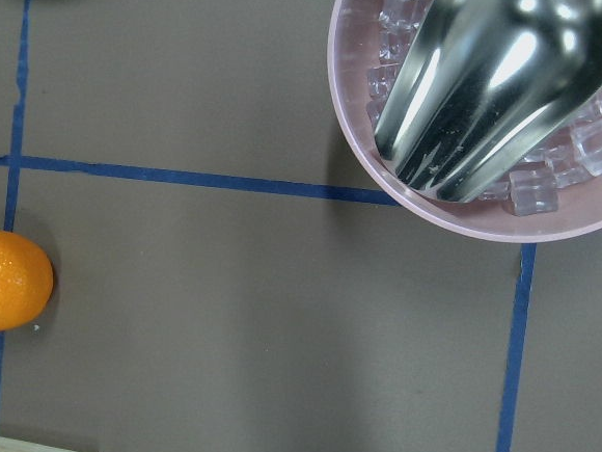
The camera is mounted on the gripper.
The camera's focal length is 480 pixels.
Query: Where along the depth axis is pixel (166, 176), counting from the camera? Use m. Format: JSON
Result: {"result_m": 0.376}
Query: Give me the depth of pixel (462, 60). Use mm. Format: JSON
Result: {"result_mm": 265}
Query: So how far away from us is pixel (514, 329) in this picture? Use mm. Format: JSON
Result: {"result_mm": 342}
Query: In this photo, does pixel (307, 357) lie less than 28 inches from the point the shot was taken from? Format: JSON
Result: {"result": true}
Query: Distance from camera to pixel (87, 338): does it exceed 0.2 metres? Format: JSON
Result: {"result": true}
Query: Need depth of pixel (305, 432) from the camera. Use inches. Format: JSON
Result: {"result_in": 14.4}
